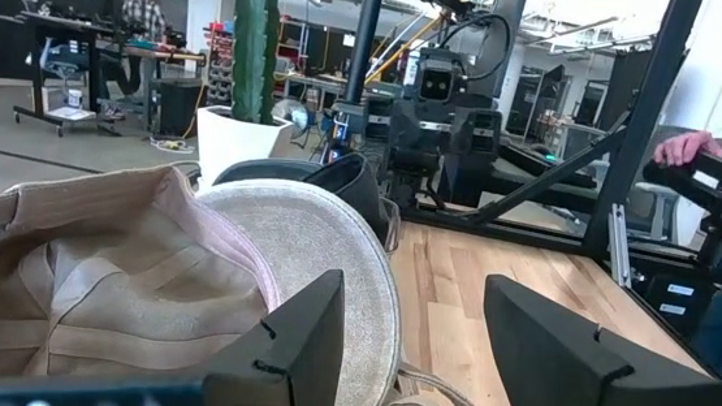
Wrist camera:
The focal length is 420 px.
Between the spot at <52, 318> and the spot at <256, 134>, the one that comes first in depth is the spot at <52, 318>.
The depth of the spot at <301, 202> is 21.2 cm.
The spot at <194, 294> sits 23.9 cm from the camera.
